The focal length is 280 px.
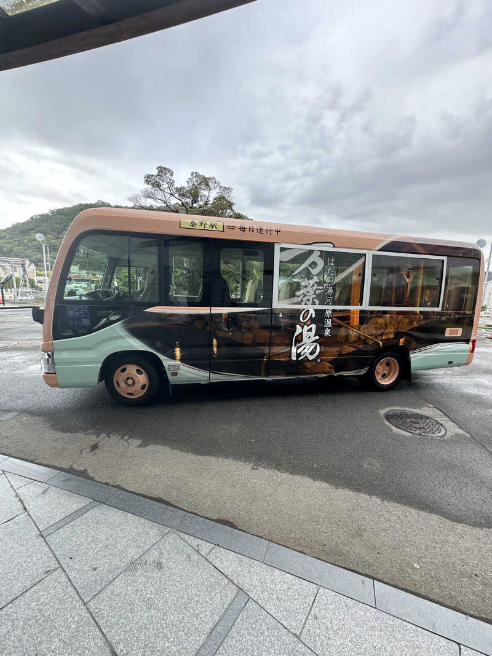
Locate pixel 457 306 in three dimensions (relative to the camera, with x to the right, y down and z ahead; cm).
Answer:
(399, -40, 536)

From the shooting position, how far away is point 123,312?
4.02 m

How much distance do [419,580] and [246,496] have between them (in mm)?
1355

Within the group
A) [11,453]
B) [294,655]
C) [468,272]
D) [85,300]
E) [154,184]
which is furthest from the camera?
[154,184]

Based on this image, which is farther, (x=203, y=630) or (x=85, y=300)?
(x=85, y=300)

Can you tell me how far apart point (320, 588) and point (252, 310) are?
10.8ft

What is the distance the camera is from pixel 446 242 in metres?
5.10

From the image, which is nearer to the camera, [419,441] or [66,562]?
[66,562]

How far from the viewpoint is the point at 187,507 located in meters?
2.43

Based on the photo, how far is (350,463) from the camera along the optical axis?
3125 millimetres

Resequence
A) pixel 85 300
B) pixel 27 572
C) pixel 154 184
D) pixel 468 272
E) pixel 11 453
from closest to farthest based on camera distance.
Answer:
1. pixel 27 572
2. pixel 11 453
3. pixel 85 300
4. pixel 468 272
5. pixel 154 184

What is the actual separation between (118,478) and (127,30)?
3986 mm

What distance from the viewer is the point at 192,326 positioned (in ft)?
13.9

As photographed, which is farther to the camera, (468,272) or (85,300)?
(468,272)

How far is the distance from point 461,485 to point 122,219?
4.98 m

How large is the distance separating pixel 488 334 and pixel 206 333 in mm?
16167

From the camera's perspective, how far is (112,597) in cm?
168

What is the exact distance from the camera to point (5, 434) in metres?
3.57

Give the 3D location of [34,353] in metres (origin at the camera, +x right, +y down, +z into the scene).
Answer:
(-5.75, 0.68, 7.74)

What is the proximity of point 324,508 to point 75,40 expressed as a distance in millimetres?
4564

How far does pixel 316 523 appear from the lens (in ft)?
7.57

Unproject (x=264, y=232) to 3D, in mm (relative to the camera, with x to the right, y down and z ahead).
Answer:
(274, -1439, 4301)

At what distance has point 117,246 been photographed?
3.94 meters
